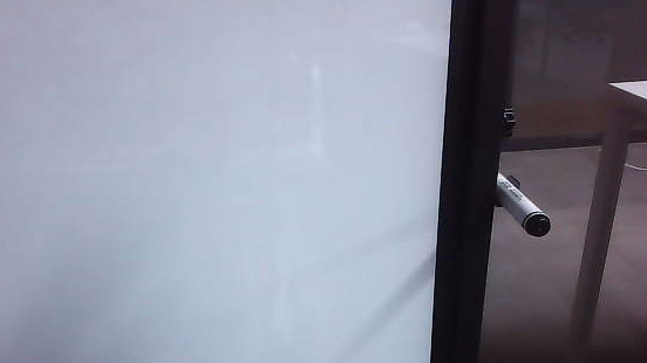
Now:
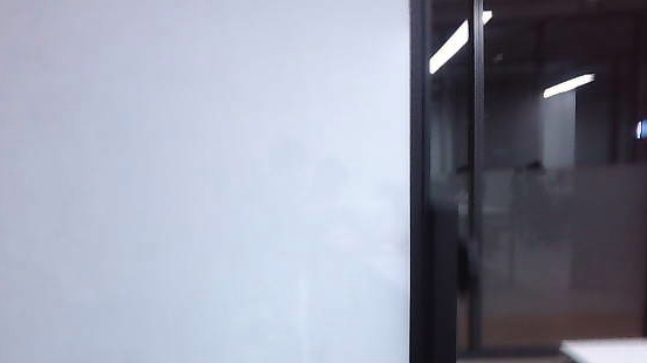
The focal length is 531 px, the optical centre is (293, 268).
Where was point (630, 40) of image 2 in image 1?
out of view
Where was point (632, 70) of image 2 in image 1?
out of view
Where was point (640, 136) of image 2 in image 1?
out of view
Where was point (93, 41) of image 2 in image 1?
out of view
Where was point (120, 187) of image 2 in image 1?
out of view
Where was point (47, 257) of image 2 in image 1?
out of view
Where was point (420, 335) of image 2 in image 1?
out of view
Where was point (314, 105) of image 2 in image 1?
out of view
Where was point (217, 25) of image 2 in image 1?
out of view
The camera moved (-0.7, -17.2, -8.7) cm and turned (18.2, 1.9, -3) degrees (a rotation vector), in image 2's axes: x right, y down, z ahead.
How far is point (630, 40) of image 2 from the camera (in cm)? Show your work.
Match in image 1: out of view, so can't triangulate
Estimated depth ≈ 318.8 cm
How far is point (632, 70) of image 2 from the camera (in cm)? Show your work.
Match in image 1: out of view, so can't triangulate
Estimated depth ≈ 321.0 cm
